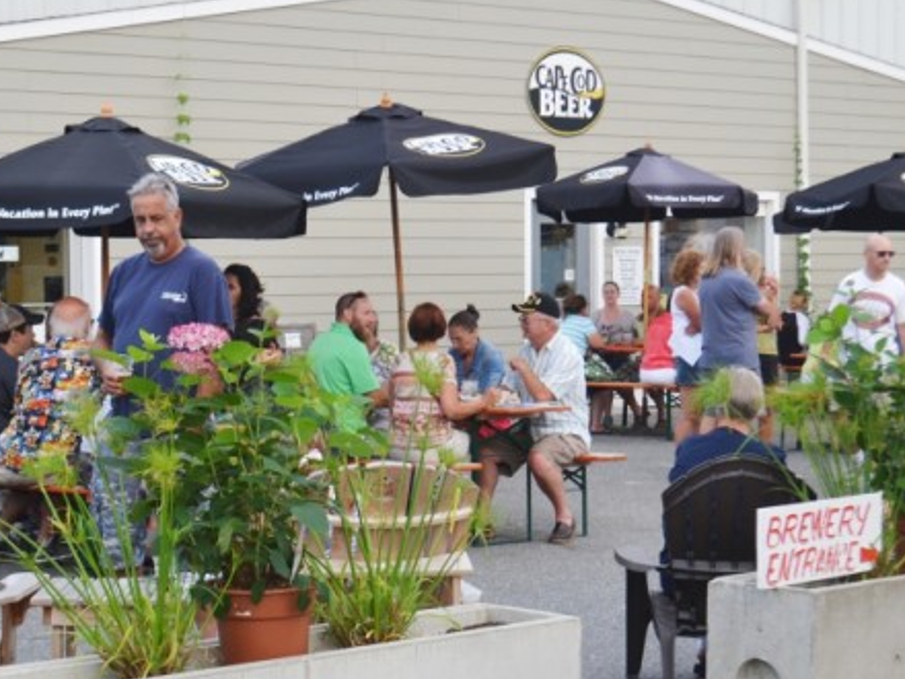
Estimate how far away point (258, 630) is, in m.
5.29
